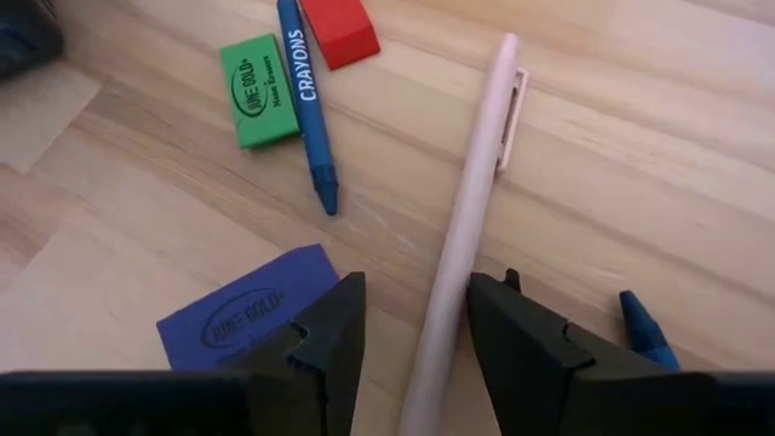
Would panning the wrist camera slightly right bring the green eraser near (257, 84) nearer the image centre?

no

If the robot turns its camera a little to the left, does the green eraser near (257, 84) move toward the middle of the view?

yes

